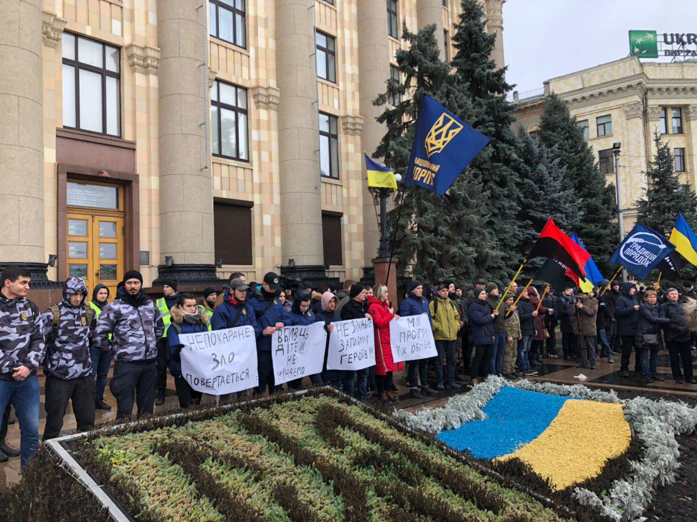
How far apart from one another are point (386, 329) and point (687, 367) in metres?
6.58

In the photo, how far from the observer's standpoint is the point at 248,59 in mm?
19438

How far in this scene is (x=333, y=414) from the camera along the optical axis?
19.0 ft

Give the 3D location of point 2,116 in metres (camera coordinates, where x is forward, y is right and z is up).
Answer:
(11.62, -7.69, 3.21)

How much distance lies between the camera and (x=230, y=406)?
5.76 meters

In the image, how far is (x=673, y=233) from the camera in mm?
15289

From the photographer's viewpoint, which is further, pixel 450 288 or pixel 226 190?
pixel 226 190

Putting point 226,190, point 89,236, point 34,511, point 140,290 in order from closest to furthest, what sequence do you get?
point 34,511
point 140,290
point 89,236
point 226,190

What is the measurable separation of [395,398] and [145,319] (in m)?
4.75

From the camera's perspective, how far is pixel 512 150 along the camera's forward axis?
75.8 feet

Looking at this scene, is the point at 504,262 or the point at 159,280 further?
the point at 504,262

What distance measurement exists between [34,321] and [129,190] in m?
10.9

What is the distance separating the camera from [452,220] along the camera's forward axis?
60.3ft

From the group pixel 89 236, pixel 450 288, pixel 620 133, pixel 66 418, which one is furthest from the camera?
pixel 620 133

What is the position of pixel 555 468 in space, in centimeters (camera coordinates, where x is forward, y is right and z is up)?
(592, 234, -235)

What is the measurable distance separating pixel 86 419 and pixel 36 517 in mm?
2647

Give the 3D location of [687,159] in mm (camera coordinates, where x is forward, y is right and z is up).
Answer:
(48969, 31758, 9494)

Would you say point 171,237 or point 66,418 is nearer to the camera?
point 66,418

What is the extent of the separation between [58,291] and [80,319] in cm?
725

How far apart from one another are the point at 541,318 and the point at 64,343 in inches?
467

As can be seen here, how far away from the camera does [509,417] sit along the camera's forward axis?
7793 mm

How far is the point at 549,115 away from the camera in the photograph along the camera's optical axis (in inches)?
1273

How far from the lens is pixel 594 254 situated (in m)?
29.3
